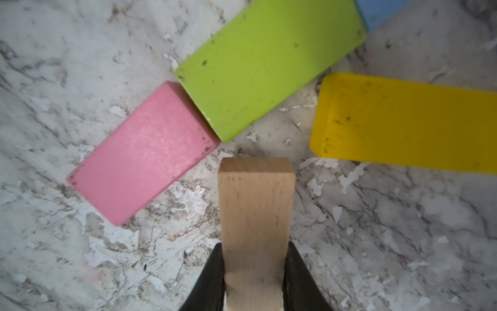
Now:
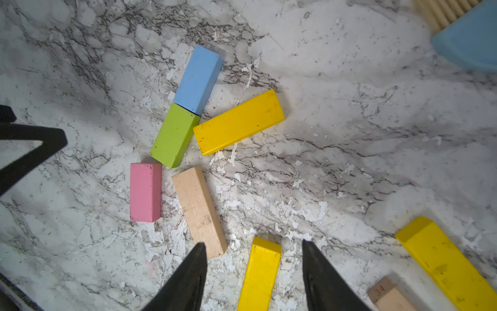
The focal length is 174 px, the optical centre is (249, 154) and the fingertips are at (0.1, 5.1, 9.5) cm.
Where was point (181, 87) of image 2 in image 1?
out of view
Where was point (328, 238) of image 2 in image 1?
out of view
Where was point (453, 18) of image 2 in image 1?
out of view
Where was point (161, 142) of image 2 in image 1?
[230, 59]
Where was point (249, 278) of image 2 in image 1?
out of view
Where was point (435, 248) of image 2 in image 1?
out of view
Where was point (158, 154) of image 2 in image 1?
[200, 88]
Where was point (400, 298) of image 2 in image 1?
out of view
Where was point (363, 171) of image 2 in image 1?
out of view
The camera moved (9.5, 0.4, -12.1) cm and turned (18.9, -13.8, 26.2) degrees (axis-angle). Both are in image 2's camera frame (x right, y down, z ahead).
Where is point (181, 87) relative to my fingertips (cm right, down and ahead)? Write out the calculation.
In image 1: out of view, so can't triangulate
Depth by eye ≈ 18.3 cm
Right of the camera ≈ -7.1 cm
Down from the camera ≈ -6.5 cm
From the fingertips = (right, down, depth) - fingertips = (-7.1, -6.5, 18.3) - (0.1, 5.1, 9.5) = (-7.2, -11.6, 8.8) cm
Between the fingers? no
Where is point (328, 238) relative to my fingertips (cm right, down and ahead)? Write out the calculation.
In image 1: out of view, so can't triangulate
Depth by eye ≈ 17.6 cm
Right of the camera ≈ 7.9 cm
Down from the camera ≈ 7.9 cm
From the fingertips = (right, down, depth) - fingertips = (7.9, 7.9, 17.6) - (0.1, 5.1, 9.5) = (7.8, 2.8, 8.1) cm
Between the fingers? no
